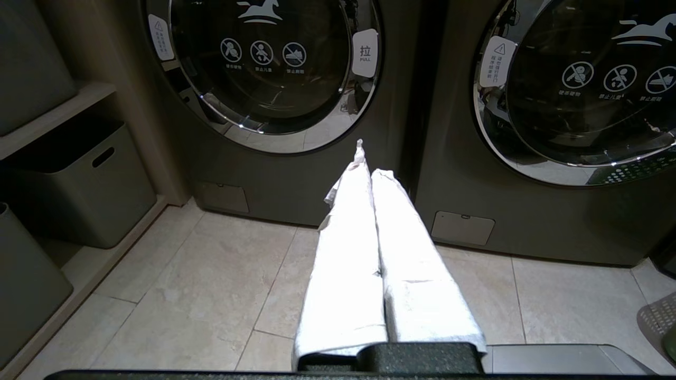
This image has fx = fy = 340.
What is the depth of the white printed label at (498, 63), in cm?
70.6
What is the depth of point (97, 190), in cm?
92.8
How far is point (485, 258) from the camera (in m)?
1.03
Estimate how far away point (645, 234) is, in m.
0.90
